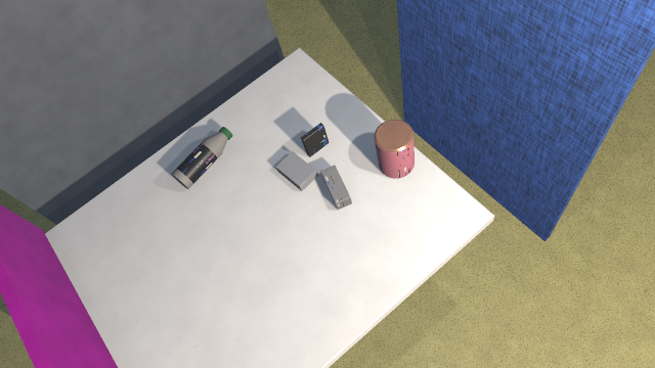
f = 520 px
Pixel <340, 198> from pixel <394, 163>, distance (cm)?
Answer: Around 12.7 cm.
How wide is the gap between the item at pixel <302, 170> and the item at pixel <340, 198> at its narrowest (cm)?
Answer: Around 1.2 cm.
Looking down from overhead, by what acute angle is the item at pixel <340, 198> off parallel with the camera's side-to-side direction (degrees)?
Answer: Around 68°.
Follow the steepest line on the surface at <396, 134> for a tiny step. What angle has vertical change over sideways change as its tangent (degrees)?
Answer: Around 0°.
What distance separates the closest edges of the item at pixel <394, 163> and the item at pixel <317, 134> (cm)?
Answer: Around 11.8 cm.
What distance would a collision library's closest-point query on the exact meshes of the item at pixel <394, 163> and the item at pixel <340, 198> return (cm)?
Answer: Around 8.1 cm.
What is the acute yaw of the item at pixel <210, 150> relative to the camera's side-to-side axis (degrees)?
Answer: Around 51°.
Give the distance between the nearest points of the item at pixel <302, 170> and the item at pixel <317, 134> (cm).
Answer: Around 1.9 cm.
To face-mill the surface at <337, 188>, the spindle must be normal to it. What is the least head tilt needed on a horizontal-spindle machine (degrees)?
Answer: Around 89°.
